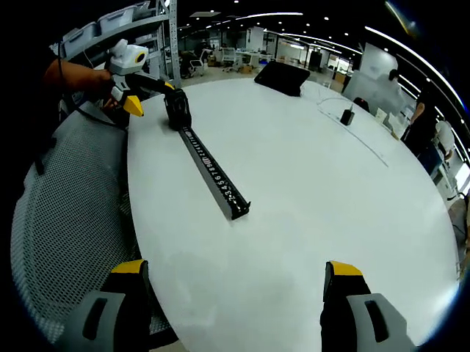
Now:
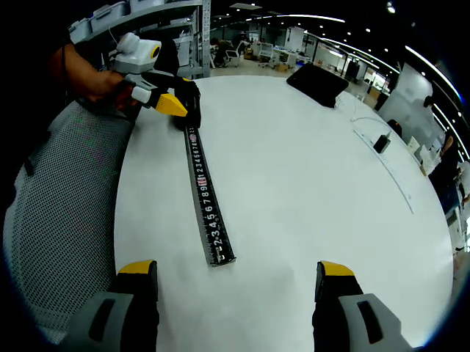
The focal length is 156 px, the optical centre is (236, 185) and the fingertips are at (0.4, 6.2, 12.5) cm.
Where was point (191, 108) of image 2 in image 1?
[182, 111]
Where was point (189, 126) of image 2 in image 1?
[183, 126]
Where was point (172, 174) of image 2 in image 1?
[176, 171]
